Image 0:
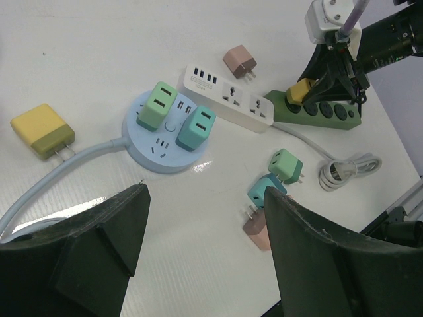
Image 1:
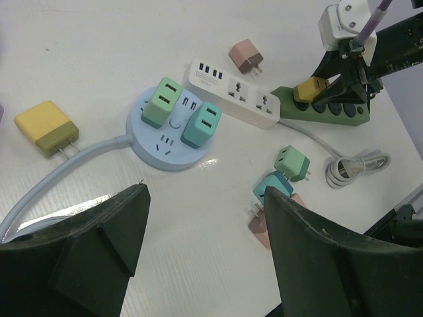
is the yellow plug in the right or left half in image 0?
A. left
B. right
A. left

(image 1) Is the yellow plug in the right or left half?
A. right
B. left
B. left

